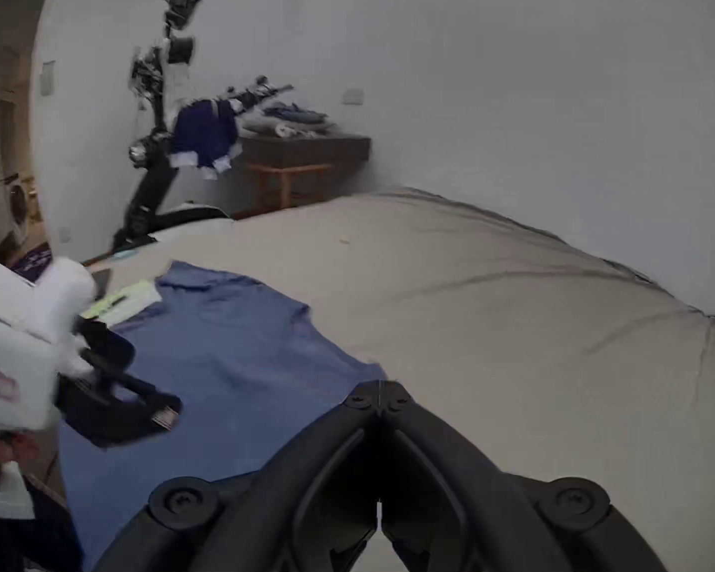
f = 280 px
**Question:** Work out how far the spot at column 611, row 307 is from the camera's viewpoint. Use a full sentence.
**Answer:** The camera sees the spot at column 611, row 307 at a depth of 56.2 cm.

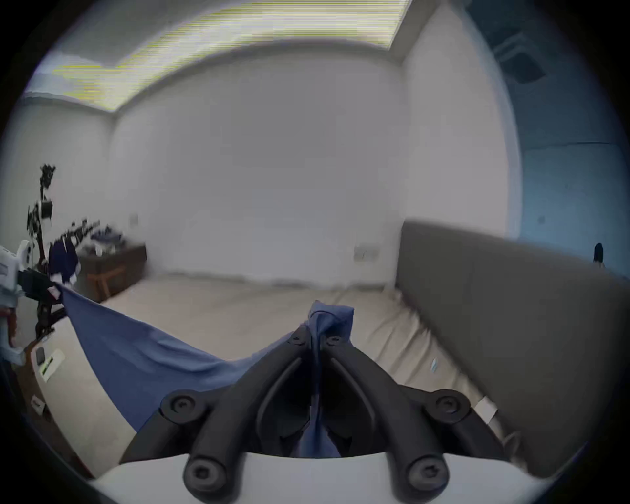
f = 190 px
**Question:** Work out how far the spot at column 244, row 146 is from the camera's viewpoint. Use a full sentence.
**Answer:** The camera sees the spot at column 244, row 146 at a depth of 115.9 cm.

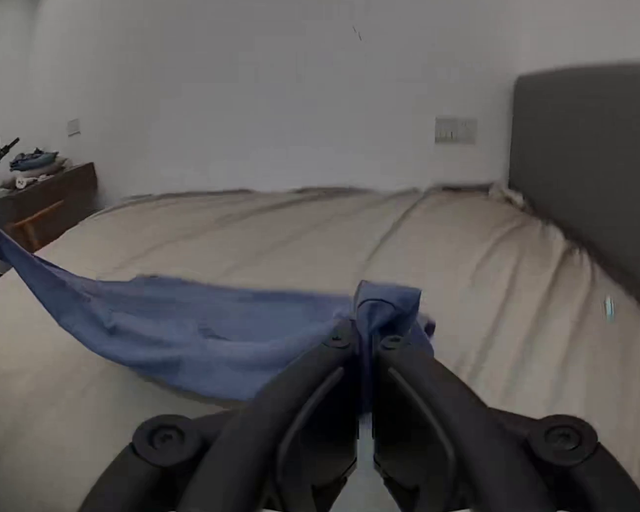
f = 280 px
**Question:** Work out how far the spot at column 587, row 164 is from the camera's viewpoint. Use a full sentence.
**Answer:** The camera sees the spot at column 587, row 164 at a depth of 44.9 cm.

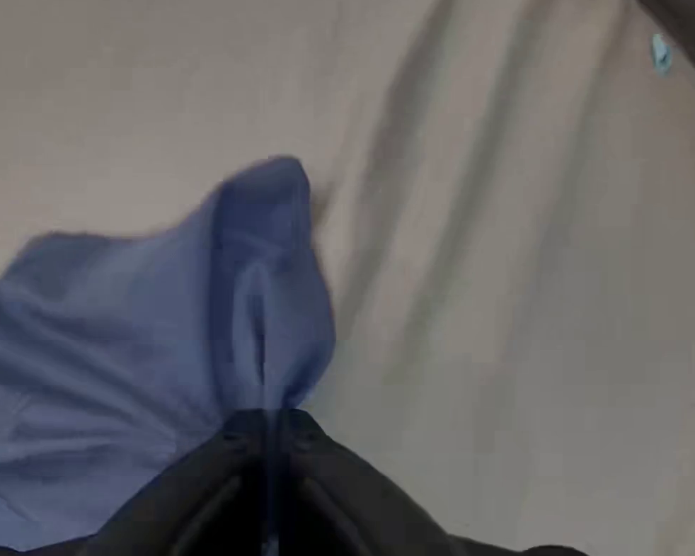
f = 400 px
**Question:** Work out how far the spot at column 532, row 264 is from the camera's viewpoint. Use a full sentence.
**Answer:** The camera sees the spot at column 532, row 264 at a depth of 20.4 cm.

